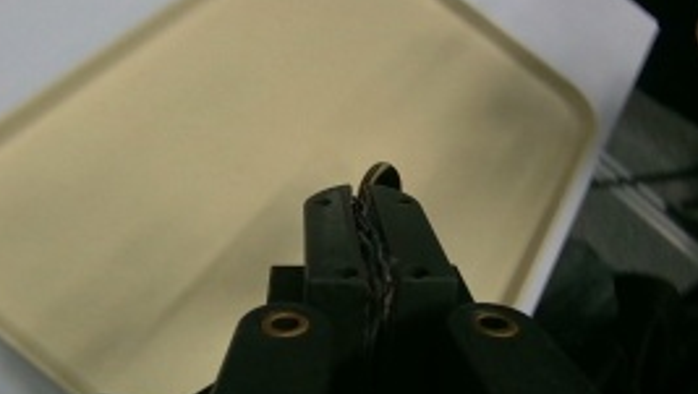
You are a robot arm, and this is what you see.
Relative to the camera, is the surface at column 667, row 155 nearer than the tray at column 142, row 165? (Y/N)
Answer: N
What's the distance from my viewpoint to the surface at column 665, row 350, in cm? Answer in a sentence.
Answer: The range from the camera to the surface at column 665, row 350 is 34.4 centimetres.
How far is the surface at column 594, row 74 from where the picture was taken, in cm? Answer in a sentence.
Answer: The estimated depth of the surface at column 594, row 74 from the camera is 48.5 centimetres.
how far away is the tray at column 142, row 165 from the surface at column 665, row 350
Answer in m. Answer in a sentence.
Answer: The real-world distance between the surface at column 665, row 350 and the tray at column 142, row 165 is approximately 0.316 metres.
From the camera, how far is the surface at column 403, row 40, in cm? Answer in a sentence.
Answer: In camera coordinates, the surface at column 403, row 40 has a depth of 41.2 centimetres.
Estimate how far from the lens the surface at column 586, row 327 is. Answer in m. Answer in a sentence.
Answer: Looking through the camera, the surface at column 586, row 327 is about 0.406 metres away.
